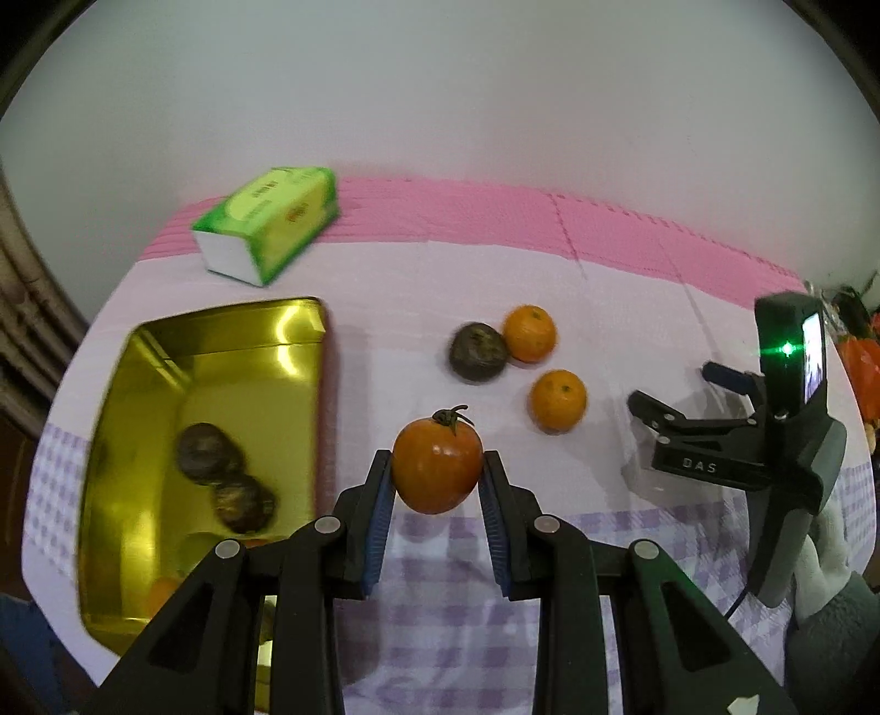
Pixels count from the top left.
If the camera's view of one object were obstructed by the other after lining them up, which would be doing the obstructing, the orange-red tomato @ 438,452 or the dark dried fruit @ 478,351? the orange-red tomato
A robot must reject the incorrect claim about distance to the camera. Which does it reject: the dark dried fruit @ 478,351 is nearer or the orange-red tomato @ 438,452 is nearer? the dark dried fruit is nearer
